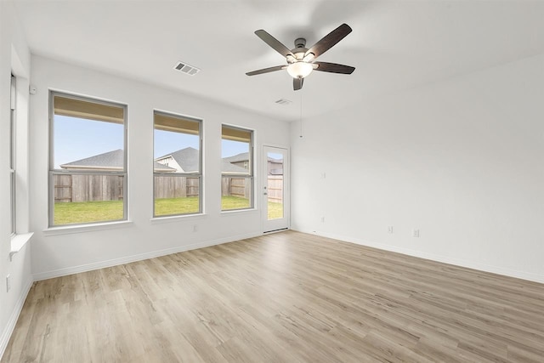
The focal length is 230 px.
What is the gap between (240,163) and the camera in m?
5.23

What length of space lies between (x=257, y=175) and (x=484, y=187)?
3.93 meters

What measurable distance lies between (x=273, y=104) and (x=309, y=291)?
3.51m

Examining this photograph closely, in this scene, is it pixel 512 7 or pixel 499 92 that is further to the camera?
pixel 499 92

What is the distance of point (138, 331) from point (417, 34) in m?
3.94

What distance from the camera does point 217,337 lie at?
6.18ft

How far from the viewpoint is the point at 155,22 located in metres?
2.31

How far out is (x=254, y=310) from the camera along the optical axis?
2.28m

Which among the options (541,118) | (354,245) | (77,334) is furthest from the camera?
(354,245)

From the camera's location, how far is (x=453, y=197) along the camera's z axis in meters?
3.58

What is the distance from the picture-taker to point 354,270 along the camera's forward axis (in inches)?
130

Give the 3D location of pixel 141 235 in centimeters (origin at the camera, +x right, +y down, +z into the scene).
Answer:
(-208, 85, 370)

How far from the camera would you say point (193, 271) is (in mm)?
3238

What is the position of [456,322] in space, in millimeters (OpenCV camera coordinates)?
(1668, 1273, 2094)

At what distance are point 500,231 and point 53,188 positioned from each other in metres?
6.09

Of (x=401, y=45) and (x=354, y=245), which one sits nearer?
(x=401, y=45)

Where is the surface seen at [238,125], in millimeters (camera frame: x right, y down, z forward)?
(-722, -1206, 4988)

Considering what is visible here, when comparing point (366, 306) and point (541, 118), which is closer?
point (366, 306)

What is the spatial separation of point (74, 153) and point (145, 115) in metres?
1.11

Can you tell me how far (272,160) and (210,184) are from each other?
1.78 meters

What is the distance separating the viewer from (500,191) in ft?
10.5

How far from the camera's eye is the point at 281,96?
431 cm

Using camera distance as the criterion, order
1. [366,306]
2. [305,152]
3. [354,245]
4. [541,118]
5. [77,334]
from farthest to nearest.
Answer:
[305,152] > [354,245] > [541,118] > [366,306] > [77,334]
